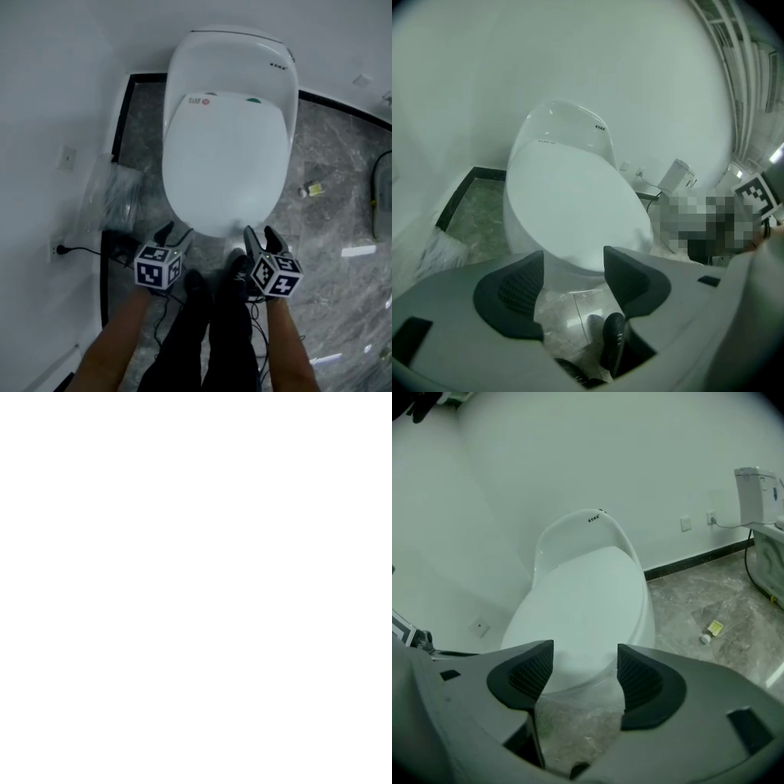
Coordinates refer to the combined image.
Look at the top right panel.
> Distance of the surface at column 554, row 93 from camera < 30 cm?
No
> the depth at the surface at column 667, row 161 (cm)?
121.2 cm
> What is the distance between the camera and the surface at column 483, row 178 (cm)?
63.1 cm
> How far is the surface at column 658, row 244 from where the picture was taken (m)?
0.902 m
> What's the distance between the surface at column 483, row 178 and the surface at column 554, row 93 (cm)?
75.5 cm
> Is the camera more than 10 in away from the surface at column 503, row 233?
Yes
